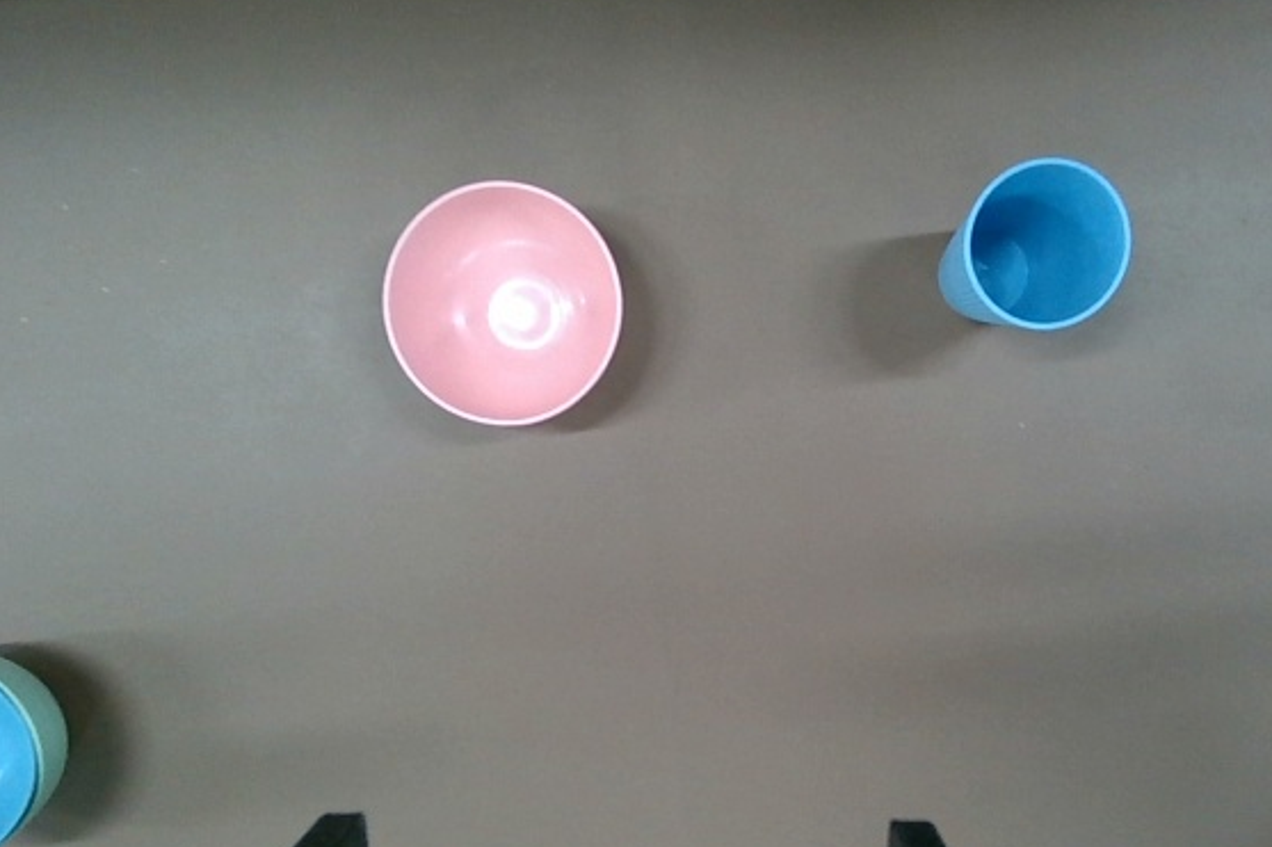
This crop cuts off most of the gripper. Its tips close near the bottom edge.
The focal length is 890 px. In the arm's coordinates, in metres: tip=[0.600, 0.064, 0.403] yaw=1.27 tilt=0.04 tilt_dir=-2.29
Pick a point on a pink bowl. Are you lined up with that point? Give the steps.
Pink bowl: at (503, 295)
Going straight down, the gripper lands at: (694, 546)
Gap right in the image ≈ -0.114 m
Gap up in the image ≈ 0.157 m
Image right, in the arm's axes = (cos(yaw), sin(yaw)) = (cos(1.27), sin(1.27)) = (0.296, 0.955)
Image up, in the arm's axes = (-sin(yaw), cos(yaw)) = (-0.955, 0.296)
Move = gap right · image right + gap up · image up = -0.114 · (0.296, 0.955) + 0.157 · (-0.955, 0.296) = (-0.184, -0.062) m
Goal = tip + move = (0.600, 0.064) + (-0.184, -0.062) = (0.416, 0.002) m
Distance to move = √((-0.184)² + (-0.062)²) = 0.194 m
Lined up (within 0.02 m)? 0.194 ≥ 0.02, so no
